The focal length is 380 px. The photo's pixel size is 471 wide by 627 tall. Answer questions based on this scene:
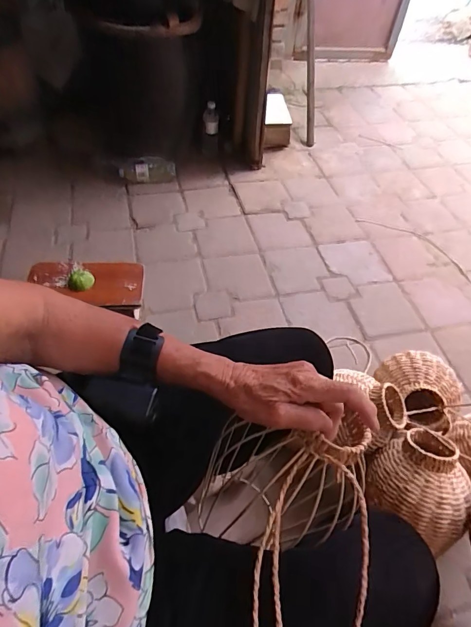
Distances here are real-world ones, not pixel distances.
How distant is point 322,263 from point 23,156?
1.226 metres

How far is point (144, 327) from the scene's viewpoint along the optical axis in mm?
394

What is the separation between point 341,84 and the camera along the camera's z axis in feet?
7.219

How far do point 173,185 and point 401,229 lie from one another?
0.898m

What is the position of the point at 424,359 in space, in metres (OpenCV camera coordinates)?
(0.398, 0.097, 0.806)

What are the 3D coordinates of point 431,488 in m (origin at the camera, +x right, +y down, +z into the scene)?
(0.319, 0.285, 0.623)

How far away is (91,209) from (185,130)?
2.008 ft

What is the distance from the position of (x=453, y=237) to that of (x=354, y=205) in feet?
1.224

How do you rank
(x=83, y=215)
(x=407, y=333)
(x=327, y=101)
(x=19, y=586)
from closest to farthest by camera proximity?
(x=19, y=586)
(x=407, y=333)
(x=83, y=215)
(x=327, y=101)

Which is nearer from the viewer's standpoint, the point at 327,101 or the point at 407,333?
the point at 407,333

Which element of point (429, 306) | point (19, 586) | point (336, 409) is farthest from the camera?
point (429, 306)

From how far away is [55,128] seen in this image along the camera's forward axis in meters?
1.557

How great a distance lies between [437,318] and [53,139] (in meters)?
1.570

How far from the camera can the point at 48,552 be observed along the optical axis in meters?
0.239

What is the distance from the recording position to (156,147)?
1840 mm

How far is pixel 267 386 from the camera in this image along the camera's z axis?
1.149 ft

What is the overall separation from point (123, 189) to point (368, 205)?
963 millimetres

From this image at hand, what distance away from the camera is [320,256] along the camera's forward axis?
128.9 cm

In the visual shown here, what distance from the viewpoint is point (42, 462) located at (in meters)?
0.245

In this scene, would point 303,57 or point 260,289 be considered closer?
point 260,289

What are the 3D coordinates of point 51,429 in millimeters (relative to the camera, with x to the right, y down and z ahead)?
(-131, 83, 273)

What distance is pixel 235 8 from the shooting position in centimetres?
122.1

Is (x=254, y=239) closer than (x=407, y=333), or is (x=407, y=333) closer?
(x=407, y=333)
